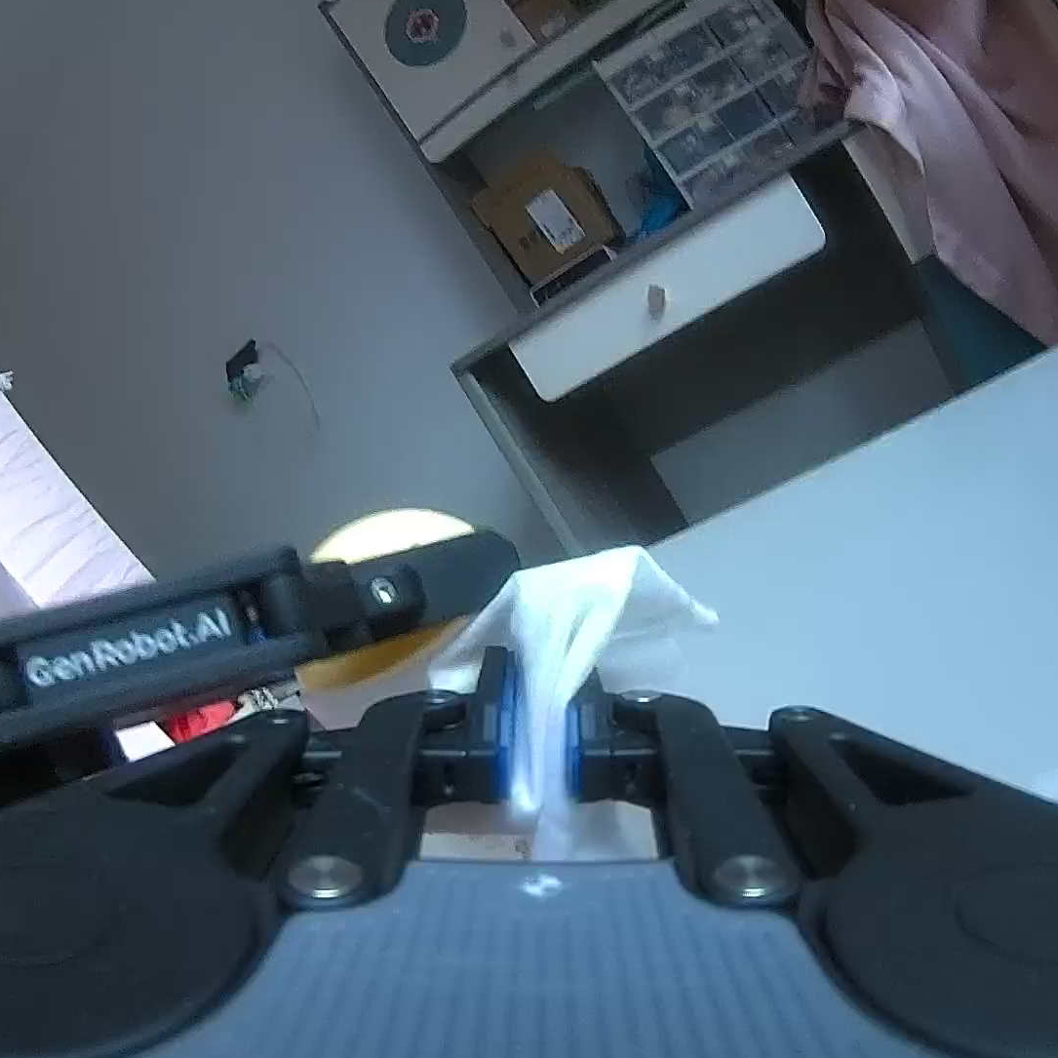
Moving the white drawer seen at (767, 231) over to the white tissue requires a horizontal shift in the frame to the left.
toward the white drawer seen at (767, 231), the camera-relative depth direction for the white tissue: farther
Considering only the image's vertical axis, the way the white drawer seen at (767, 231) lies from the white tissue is up.
